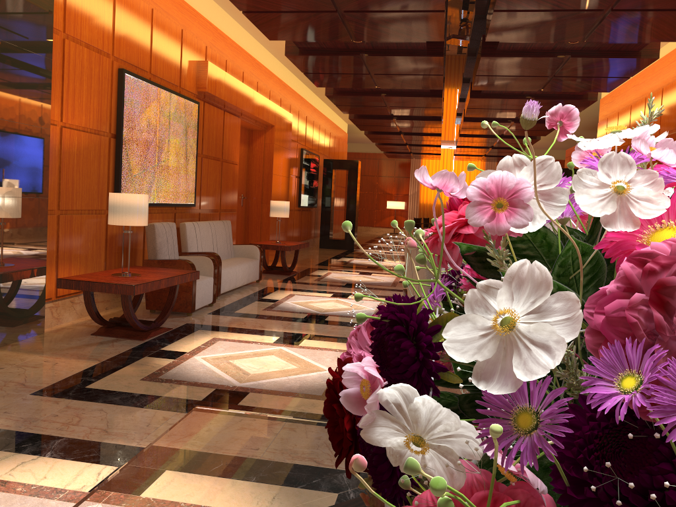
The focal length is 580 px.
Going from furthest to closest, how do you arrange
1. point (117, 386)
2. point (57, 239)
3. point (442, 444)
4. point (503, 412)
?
1. point (57, 239)
2. point (117, 386)
3. point (442, 444)
4. point (503, 412)

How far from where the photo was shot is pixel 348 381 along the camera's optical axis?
44cm

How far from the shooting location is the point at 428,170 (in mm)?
27085

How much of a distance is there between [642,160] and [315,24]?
6.54 meters

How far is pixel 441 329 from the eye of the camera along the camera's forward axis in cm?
45

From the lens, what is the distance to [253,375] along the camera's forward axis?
167 inches

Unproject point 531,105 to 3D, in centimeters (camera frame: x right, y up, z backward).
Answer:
(14, 9, -41)

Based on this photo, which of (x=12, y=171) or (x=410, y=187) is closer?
(x=12, y=171)

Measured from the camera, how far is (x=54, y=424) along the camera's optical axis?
10.4ft

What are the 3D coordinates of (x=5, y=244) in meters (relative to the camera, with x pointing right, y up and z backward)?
(-2.63, -0.11, -4.63)

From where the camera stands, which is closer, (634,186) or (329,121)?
(634,186)

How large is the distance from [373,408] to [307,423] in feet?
3.50

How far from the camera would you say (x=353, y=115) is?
1375cm

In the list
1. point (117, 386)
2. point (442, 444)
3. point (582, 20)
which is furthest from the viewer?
point (582, 20)

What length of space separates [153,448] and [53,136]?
470 centimetres

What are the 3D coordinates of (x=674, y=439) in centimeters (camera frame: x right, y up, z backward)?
(17, -10, -29)

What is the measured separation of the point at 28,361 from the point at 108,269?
78.3 inches

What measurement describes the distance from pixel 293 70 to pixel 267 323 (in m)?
8.34

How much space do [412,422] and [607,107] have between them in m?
14.1

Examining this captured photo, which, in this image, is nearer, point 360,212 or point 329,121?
point 329,121

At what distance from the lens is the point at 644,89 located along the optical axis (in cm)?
1054

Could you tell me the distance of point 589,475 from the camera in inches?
14.4

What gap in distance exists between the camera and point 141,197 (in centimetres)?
512
